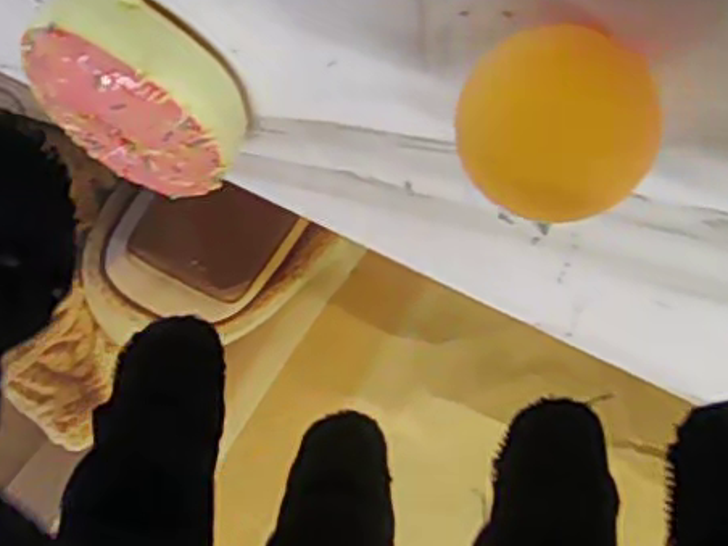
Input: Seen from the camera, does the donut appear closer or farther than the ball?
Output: Farther.
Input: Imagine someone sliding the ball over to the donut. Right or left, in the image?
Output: Left.
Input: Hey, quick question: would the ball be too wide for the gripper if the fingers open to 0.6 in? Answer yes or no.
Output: Yes.
